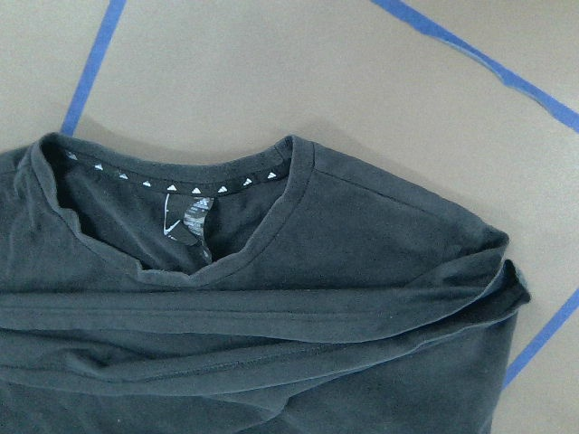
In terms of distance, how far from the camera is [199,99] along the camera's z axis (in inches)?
11.85

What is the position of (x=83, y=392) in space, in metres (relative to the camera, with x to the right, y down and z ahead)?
(-0.160, 0.138, 0.323)

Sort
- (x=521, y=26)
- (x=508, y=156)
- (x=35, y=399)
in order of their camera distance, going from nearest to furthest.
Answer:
(x=521, y=26) < (x=508, y=156) < (x=35, y=399)

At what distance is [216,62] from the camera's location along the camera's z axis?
294 millimetres

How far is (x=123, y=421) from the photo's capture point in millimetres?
332

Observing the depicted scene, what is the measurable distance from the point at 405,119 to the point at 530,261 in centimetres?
14.3

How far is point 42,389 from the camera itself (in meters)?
0.33

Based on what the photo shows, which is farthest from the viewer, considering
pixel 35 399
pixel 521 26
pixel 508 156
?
pixel 35 399

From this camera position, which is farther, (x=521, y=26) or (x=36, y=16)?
(x=36, y=16)

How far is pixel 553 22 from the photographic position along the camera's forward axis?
269mm

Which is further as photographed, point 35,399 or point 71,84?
point 35,399

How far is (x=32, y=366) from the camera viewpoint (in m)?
0.32

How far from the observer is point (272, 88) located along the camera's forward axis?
295 mm

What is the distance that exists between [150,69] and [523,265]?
0.31 m

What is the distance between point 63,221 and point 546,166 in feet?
1.16

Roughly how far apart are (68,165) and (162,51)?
10.9 cm

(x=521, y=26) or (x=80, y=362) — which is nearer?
(x=521, y=26)

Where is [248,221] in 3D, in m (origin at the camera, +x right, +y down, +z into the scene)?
(-0.031, 0.005, 0.311)

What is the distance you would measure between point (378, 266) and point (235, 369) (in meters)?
0.13

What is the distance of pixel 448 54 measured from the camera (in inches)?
11.01

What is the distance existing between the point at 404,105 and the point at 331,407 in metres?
0.23

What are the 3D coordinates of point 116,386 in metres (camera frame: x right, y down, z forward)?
(-0.132, 0.130, 0.316)

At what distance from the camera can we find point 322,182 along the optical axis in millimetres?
298
